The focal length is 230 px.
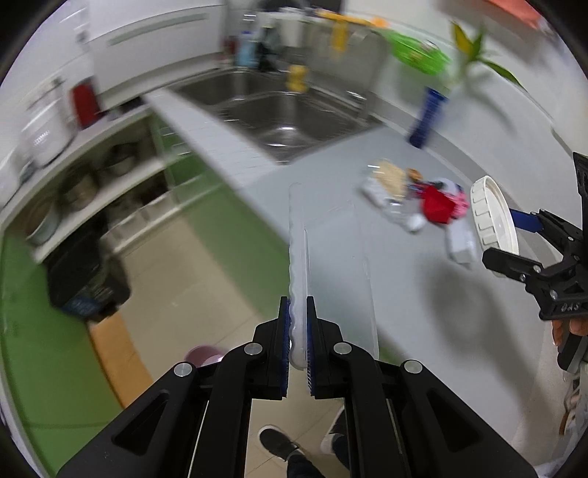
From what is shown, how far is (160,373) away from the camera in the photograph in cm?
82.4

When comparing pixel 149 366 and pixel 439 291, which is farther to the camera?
pixel 149 366

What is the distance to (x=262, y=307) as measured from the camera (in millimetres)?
899

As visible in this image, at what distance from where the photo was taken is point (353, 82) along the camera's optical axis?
0.588 metres

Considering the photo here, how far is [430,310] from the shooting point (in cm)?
27.5

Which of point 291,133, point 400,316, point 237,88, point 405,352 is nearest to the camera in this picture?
point 405,352

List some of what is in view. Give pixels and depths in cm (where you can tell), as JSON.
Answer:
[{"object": "grey counter", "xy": [423, 313], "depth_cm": 27.2}, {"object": "clear plastic tray", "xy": [331, 265]}]

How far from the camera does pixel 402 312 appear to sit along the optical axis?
0.270m

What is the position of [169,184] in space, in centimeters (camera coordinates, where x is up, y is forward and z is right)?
(36.8, 110.0, -71.9)

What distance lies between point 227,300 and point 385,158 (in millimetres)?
945

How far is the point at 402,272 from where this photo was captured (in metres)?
0.302

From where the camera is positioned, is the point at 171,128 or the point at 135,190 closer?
the point at 171,128

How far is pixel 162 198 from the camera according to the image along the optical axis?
1.085 m

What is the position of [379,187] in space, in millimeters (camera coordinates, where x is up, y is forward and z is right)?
(109, 373, 147)

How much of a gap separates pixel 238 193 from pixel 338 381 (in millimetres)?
337

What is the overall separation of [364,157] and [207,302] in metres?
0.967

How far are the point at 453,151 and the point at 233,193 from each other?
0.591 meters

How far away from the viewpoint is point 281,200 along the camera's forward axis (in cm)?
34.3
